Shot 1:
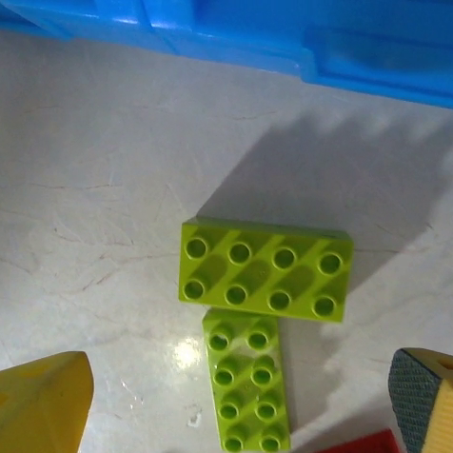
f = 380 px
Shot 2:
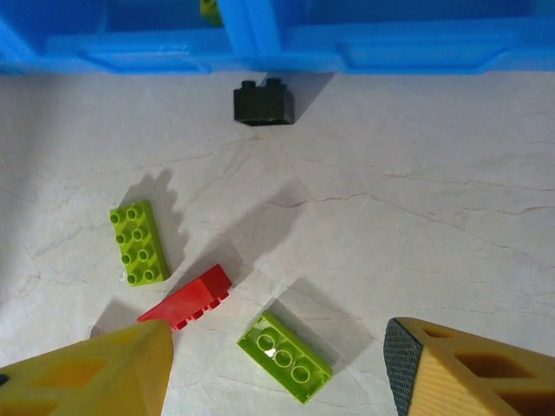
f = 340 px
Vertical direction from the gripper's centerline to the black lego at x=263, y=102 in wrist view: up
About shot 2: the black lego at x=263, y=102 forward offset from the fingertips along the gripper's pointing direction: 14.0 centimeters
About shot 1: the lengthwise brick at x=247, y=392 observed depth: 15.8 centimeters
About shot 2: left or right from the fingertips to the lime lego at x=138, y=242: left
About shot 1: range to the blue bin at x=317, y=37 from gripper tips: 8.3 centimeters
